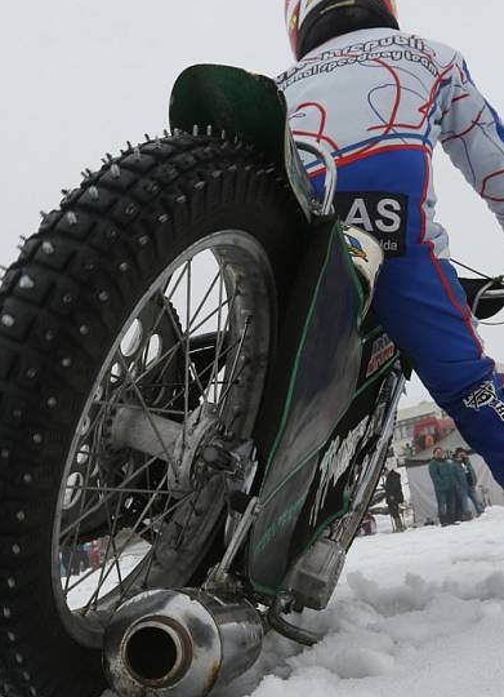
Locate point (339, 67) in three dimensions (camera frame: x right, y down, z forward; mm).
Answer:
(239, -759, 1979)

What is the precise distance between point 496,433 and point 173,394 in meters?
0.83

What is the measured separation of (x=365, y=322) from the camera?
5.85 ft

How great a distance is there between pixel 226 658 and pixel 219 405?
684mm

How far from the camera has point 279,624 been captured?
1352 millimetres

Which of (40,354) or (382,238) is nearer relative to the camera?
(40,354)

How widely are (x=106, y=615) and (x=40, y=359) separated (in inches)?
23.2

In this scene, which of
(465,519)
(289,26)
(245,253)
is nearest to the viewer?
(245,253)

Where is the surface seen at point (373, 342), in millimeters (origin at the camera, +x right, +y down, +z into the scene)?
(313, -14, 1840)

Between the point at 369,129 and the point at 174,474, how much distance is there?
0.99 m

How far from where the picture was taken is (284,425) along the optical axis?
1.27 metres

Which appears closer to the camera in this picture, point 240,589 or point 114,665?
point 114,665

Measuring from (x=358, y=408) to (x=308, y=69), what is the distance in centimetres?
97

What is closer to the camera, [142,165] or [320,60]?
[142,165]

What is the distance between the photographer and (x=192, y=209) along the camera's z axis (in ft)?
3.78

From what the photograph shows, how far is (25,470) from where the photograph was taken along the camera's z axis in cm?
93

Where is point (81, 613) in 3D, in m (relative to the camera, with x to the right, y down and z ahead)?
(-0.31, 0.48, 1.28)

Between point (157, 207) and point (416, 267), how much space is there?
33.9 inches

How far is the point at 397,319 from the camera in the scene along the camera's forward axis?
177 centimetres

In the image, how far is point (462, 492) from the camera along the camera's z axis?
39.1ft

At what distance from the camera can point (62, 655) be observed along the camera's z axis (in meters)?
1.07

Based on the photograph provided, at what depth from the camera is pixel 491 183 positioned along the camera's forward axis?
220 cm

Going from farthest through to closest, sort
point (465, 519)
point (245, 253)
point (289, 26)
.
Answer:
point (465, 519) > point (289, 26) > point (245, 253)
